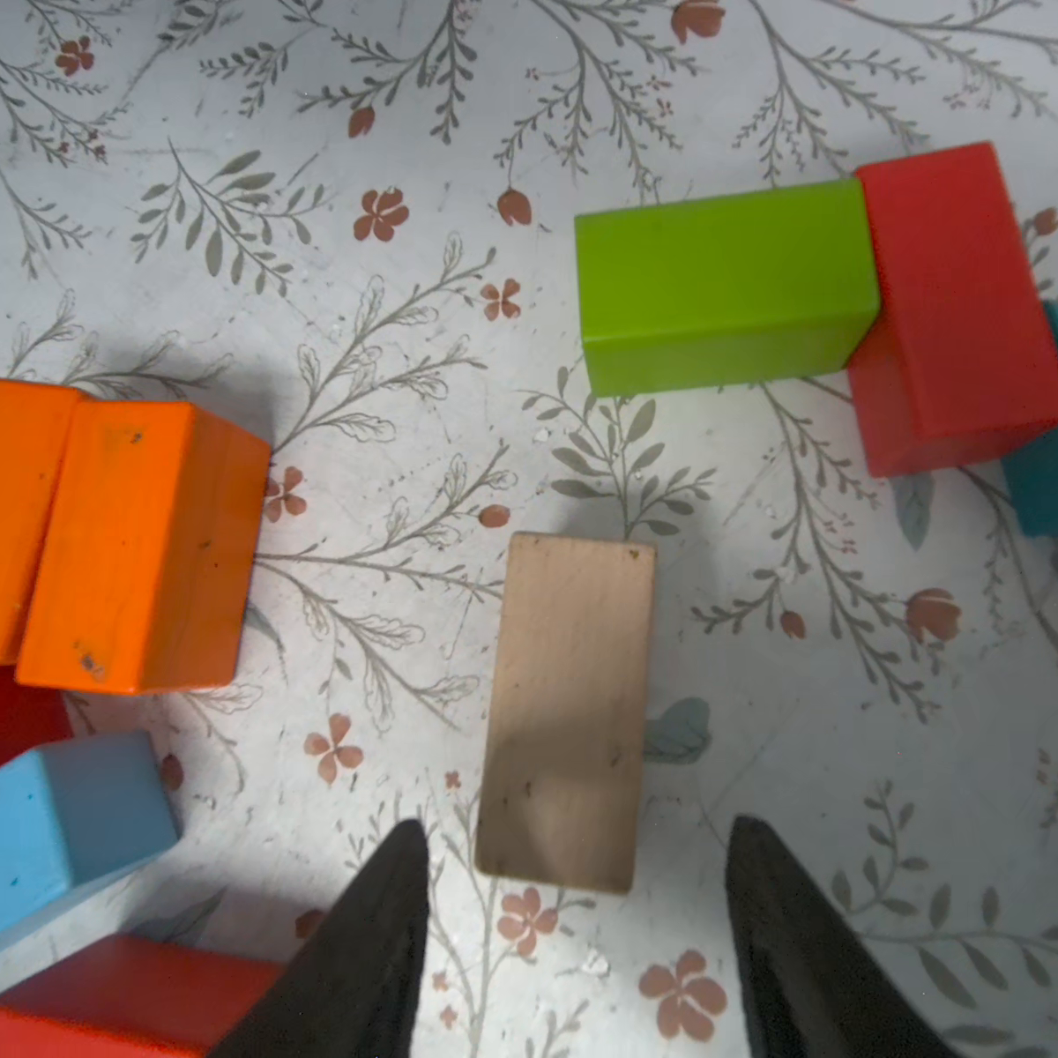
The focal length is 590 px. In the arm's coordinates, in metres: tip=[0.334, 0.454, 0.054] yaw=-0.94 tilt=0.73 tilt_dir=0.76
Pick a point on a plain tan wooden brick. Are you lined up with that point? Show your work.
Plain tan wooden brick: pixel (568, 704)
Where the gripper would land if lowered vertically: (596, 840)
Offset right in the picture ≈ -0.005 m
Offset up in the picture ≈ 0.021 m
Picture right, in the arm's axes = (cos(yaw), sin(yaw)) = (cos(-0.94), sin(-0.94)) = (0.590, -0.808)
Picture up, in the arm's axes = (-sin(yaw), cos(yaw)) = (0.808, 0.590)
Move = offset right × picture right + offset up × picture up = -0.005 × (0.590, -0.808) + 0.021 × (0.808, 0.590) = (0.014, 0.016) m
Goal = tip + move = (0.334, 0.454) + (0.014, 0.016) = (0.348, 0.470) m
Length of the move = √(0.014² + 0.016²) = 0.021 m
Lined up (within 0.02 m)? 0.021 ≥ 0.02, so no
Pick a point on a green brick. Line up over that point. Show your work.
Green brick: pixel (725, 286)
Where the gripper would land if lowered vertically: (596, 840)
Offset right in the picture ≈ 0.027 m
Offset up in the picture ≈ 0.099 m
Picture right, in the arm's axes = (cos(yaw), sin(yaw)) = (cos(-0.94), sin(-0.94)) = (0.590, -0.808)
Picture up, in the arm's axes = (-sin(yaw), cos(yaw)) = (0.808, 0.590)
Move = offset right × picture right + offset up × picture up = 0.027 × (0.590, -0.808) + 0.099 × (0.808, 0.590) = (0.096, 0.037) m
Goal = tip + move = (0.334, 0.454) + (0.096, 0.037) = (0.430, 0.491) m
Length of the move = √(0.096² + 0.037²) = 0.103 m
Lined up to begin with (within 0.02 m)? 0.103 ≥ 0.02, so no
